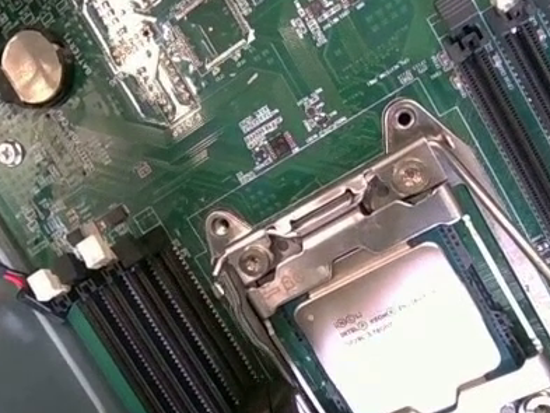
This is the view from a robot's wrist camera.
* **point (251, 30) distance from viewpoint (cm):** 14.7
* **the round silver coin battery seen at (34, 63)–point (251, 30) distance (cm):** 6.2
* **the motherboard socket seen at (258, 268) distance from lens (cm):** 15.2
* **Distance (the cpu seen at (416, 322), the motherboard socket seen at (258, 268)) (cm):** 4.4
* **the green motherboard seen at (198, 123) camera range (cm):** 15.4
* **distance the green motherboard seen at (198, 123) to point (533, 214) (cm):** 8.9
